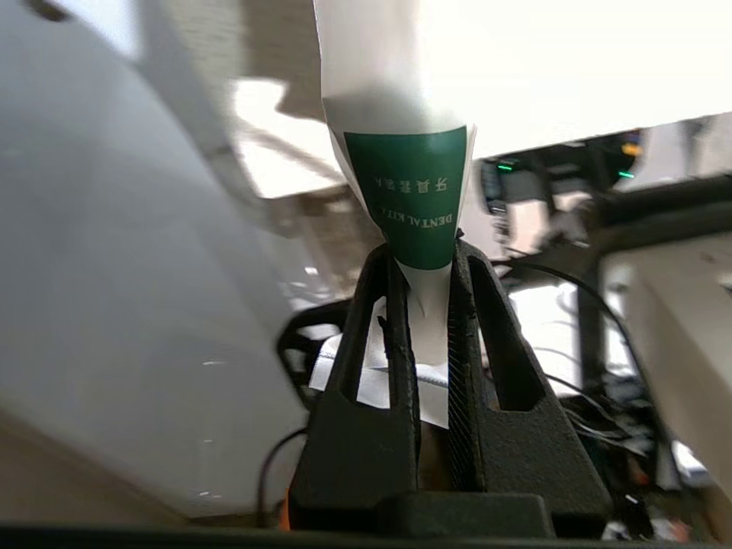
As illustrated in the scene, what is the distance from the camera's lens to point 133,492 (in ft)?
4.17

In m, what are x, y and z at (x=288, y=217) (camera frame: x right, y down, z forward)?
(-0.093, -0.069, 0.613)

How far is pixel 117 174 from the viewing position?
3.301ft

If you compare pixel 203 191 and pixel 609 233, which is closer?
pixel 609 233

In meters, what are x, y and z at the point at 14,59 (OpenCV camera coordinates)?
(-0.577, -0.355, 0.844)

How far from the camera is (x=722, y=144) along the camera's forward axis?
108.2cm

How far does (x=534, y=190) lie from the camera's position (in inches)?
38.25

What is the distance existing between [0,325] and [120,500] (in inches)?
22.02

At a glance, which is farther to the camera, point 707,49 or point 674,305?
point 674,305

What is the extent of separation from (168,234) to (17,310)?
31.6cm

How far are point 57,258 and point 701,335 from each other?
44.42 inches

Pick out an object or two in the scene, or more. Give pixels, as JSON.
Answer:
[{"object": "pack", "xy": [406, 183]}]

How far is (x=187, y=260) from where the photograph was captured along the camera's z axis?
46.24 inches

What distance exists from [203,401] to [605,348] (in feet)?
3.88

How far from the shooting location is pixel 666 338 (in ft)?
1.17

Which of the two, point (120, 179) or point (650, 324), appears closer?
point (650, 324)

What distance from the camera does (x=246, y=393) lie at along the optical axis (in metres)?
1.46

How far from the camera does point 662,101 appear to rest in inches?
9.78
